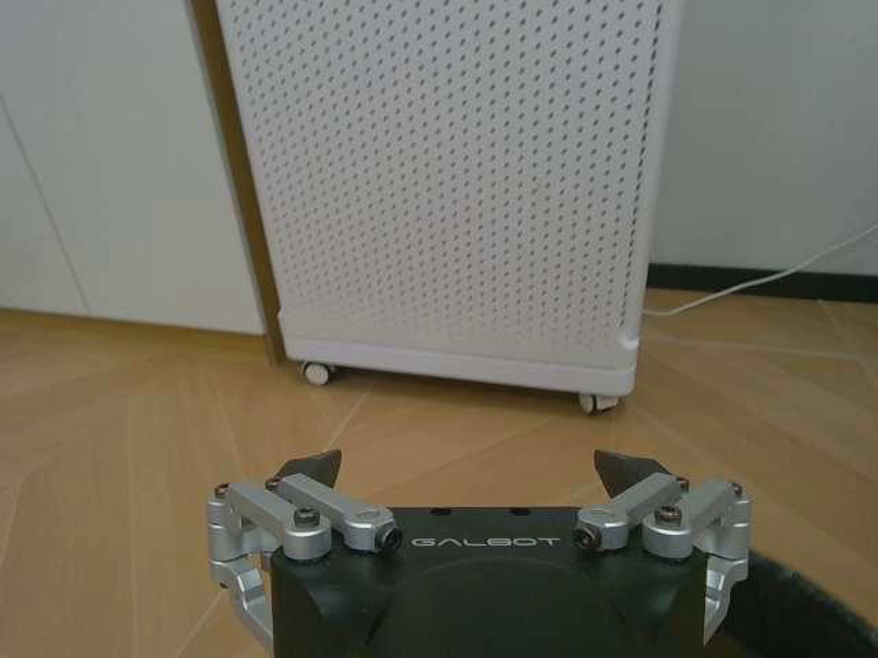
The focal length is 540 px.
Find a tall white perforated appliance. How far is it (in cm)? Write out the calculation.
Location: (453, 178)
Endpoints: (259, 204), (653, 204)
Apparent size = 653 - 259 = 394 px
Actual size ≈ 53.7 cm
Distance from the camera = focal length × actual size / apparent size = 540 × 53.7 / 394 = 73.6 cm
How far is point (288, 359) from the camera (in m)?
1.01
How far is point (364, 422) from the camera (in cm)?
83.7
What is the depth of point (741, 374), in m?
0.90
